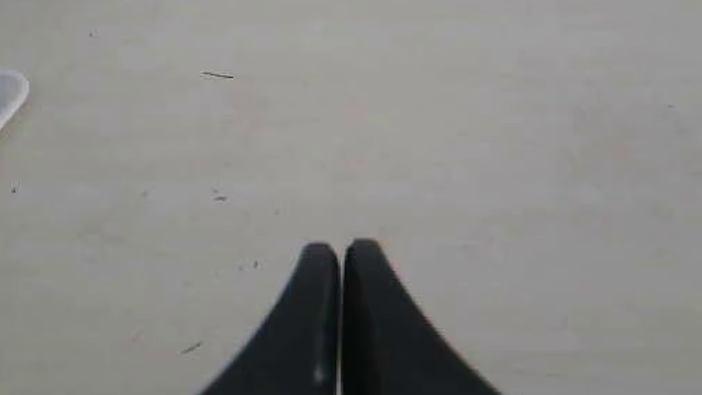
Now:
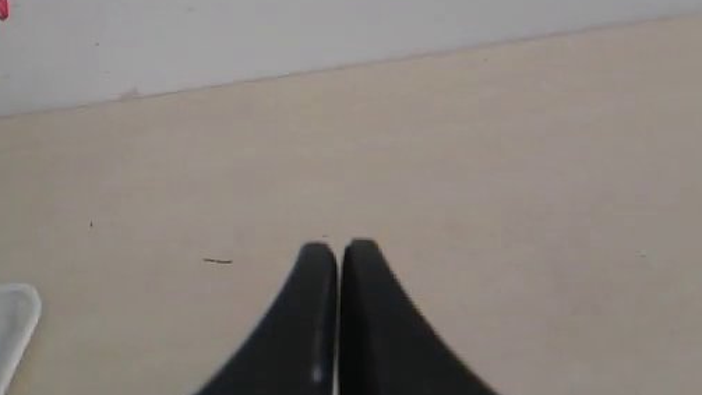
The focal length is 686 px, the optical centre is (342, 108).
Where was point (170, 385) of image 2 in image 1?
[155, 166]
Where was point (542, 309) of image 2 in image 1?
[556, 139]
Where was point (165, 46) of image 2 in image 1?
out of view
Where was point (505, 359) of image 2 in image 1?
[512, 176]
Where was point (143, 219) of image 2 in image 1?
[145, 31]
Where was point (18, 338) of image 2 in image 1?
[1, 111]
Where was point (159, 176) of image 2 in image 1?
out of view
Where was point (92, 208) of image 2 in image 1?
[94, 17]
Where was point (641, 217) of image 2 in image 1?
[673, 74]
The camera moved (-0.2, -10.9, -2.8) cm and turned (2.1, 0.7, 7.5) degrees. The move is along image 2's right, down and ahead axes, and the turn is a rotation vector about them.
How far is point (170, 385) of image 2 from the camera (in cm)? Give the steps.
Same point in image 1: (155, 166)
Lens distortion: small
Corrected for the turn = (155, 166) rotated by (-2.1, -0.7, -7.5) degrees = (156, 216)
Parallax in y = 216 - 385 = -169 px
Pixels from centre = 216 - 108 = 108 px
Depth = (focal length * move down - pixels from centre * move ahead) / parallax = (686 * (-10.9) - 108 * (-2.8)) / (-169) = (-7477.4 - (-302.4)) / (-169) = -7175 / (-169) = 42.5 cm
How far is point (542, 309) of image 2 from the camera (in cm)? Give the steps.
Same point in image 1: (556, 139)
Lens distortion: small
Corrected for the turn = (556, 139) rotated by (-2.1, -0.7, -7.5) degrees = (551, 136)
Parallax in y = 136 - 309 = -173 px
Pixels from centre = 136 - 108 = 28 px
Depth = (focal length * move down - pixels from centre * move ahead) / parallax = (686 * (-10.9) - 28 * (-2.8)) / (-173) = (-7477.4 - (-78.4)) / (-173) = -7399 / (-173) = 42.8 cm
